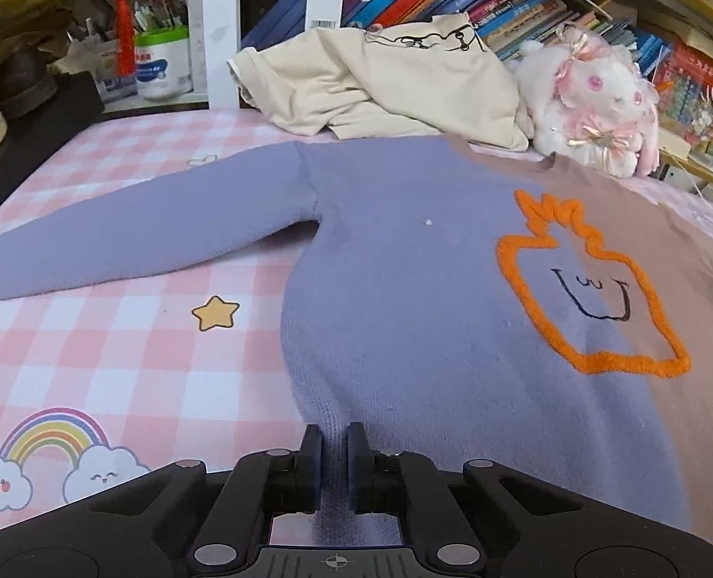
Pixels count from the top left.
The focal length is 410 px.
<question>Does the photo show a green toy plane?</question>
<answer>no</answer>
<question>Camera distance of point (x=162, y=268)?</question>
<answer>Roughly 235 millimeters from the viewpoint.</answer>
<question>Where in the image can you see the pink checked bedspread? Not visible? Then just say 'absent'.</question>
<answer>(x=60, y=351)</answer>
